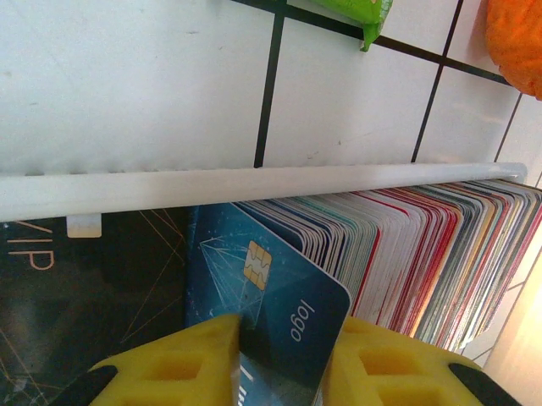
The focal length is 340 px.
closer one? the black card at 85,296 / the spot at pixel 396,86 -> The black card at 85,296.
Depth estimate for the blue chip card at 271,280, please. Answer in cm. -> 7.9 centimeters.
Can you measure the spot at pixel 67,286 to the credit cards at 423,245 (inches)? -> 4.2 inches.
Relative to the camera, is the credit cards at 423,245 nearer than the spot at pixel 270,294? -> No.
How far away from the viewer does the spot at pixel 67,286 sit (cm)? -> 9.4 centimeters.
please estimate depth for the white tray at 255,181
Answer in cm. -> 8.8 centimeters.
